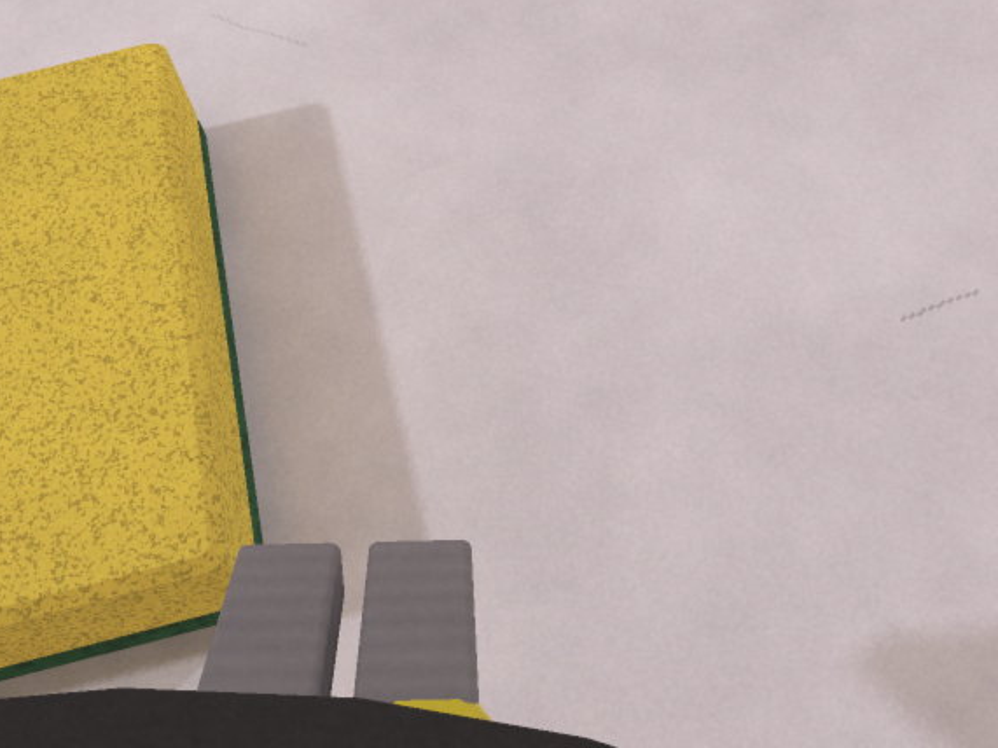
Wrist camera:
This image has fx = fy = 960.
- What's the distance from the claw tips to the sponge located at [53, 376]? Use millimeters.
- approx 85mm
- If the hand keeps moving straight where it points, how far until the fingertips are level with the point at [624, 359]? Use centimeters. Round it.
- That'd be 9cm.
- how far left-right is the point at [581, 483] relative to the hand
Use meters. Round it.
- Probably 0.03m to the right.
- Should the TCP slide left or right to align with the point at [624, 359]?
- That's right.
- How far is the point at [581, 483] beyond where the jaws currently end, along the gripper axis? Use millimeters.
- Something like 66mm.
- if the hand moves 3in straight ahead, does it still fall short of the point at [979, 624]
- no
